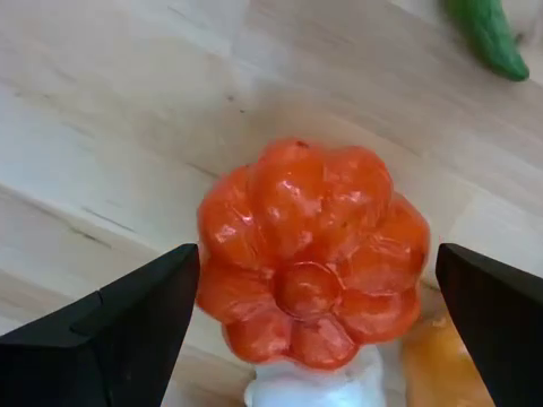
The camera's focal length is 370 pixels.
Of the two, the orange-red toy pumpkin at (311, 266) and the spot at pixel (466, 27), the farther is the spot at pixel (466, 27).
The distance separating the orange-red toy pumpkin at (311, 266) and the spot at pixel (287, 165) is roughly 2.9cm.
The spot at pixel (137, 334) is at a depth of 7.2cm.
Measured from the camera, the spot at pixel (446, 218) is 15.3cm away.
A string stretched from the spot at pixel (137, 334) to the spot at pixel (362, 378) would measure 10.6cm.
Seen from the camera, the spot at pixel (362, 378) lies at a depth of 14.5cm.
